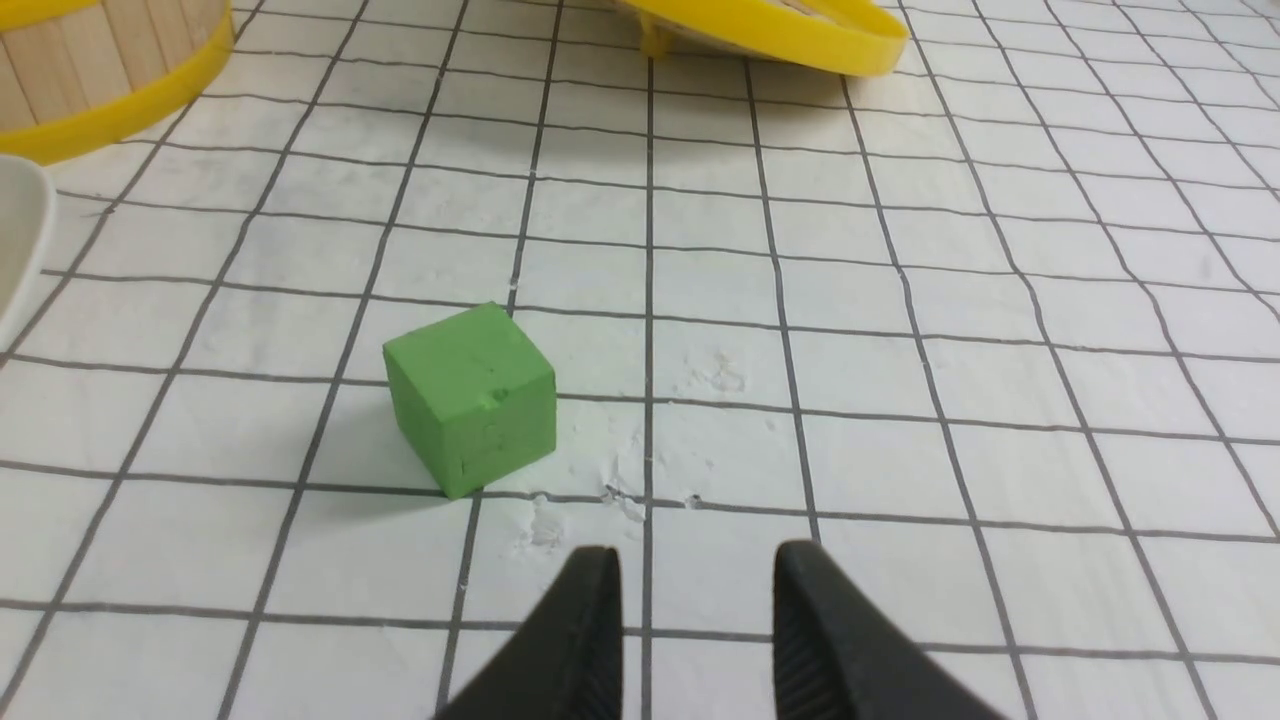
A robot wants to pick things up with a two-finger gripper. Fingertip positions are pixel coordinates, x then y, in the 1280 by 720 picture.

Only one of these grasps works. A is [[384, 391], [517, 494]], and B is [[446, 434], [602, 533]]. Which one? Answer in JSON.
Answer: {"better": "A", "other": "finger_hits_object"}

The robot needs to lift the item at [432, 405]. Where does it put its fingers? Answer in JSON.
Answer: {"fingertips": [[396, 541], [534, 332]]}

